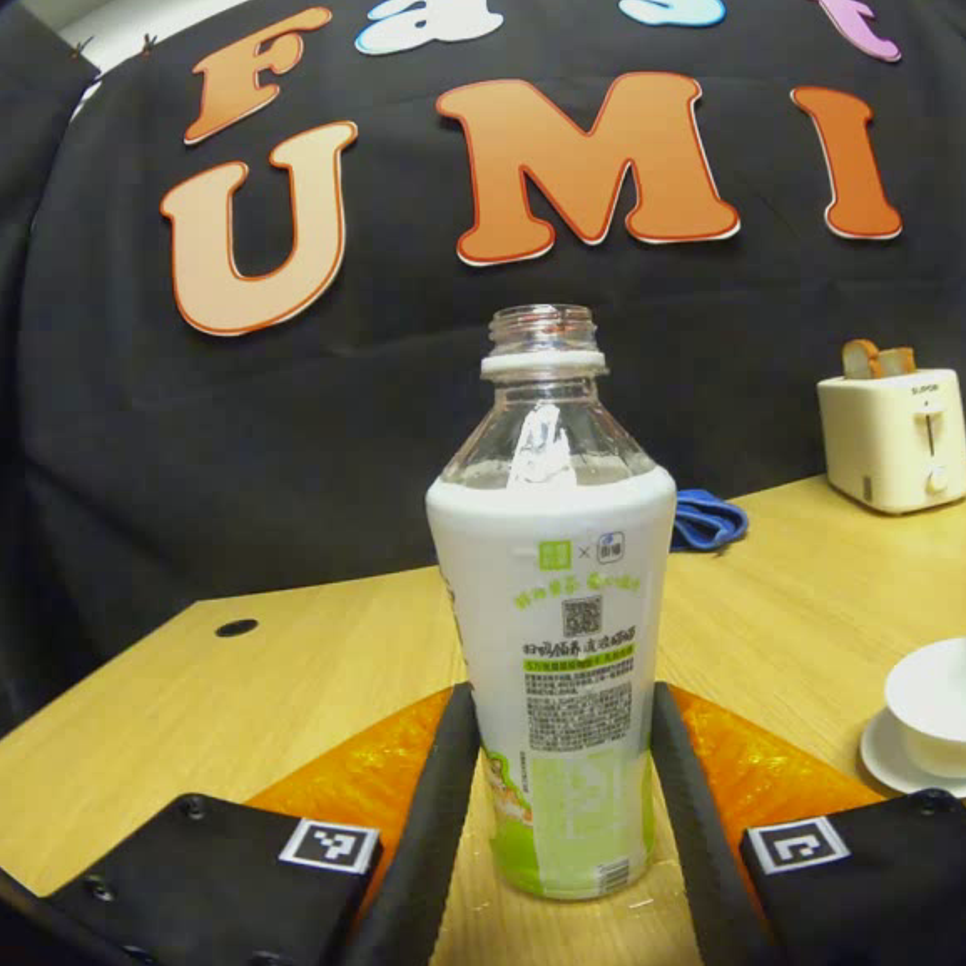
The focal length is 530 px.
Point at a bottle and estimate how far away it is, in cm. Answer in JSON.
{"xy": [549, 498], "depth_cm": 10.0}
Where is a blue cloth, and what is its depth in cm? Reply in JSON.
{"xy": [712, 520], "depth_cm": 51.2}
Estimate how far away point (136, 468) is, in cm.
56.4
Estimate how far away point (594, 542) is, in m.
0.102
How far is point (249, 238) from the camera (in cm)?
54.6
